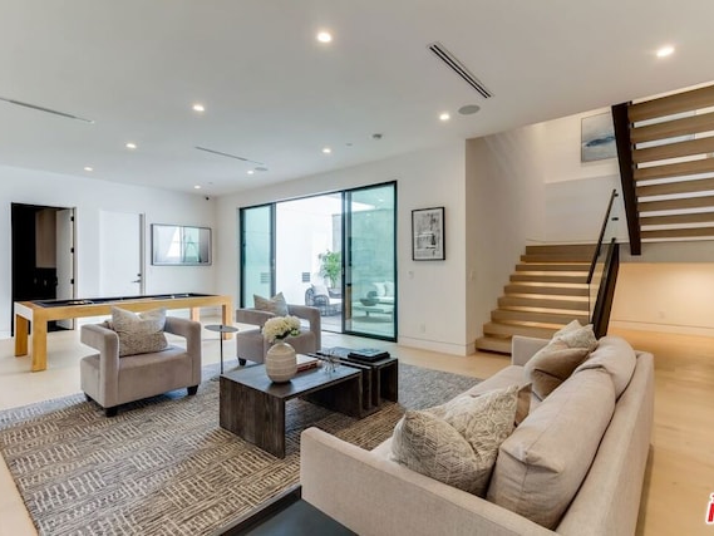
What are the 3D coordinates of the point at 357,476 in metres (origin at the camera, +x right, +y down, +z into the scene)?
(0.00, 0.68, 1.23)

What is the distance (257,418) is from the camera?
99.7 inches

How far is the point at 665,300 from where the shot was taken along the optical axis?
21.1ft

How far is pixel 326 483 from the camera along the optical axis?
132 centimetres

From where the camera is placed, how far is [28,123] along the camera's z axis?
4373mm

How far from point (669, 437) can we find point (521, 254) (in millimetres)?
4539

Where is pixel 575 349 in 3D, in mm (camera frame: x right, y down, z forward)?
(1305, 486, 2216)

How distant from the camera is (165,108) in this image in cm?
397

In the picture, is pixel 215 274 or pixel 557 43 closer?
pixel 557 43

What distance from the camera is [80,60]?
3.05 metres

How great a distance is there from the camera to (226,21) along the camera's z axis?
2532 millimetres

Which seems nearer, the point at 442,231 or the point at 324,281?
the point at 442,231

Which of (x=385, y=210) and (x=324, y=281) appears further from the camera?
(x=324, y=281)

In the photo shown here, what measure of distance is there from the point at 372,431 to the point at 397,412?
398mm

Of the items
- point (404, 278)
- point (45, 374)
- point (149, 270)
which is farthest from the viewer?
point (149, 270)

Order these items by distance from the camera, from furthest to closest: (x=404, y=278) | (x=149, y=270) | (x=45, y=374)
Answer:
(x=149, y=270)
(x=404, y=278)
(x=45, y=374)

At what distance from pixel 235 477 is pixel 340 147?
4.18m

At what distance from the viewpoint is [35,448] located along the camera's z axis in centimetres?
256

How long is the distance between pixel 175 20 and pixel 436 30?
5.76ft

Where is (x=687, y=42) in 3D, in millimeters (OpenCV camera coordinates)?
(2379, -1626, 2657)

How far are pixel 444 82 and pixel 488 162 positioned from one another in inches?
100

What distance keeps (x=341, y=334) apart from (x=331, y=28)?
15.7ft

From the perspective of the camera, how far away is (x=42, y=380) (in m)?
4.00
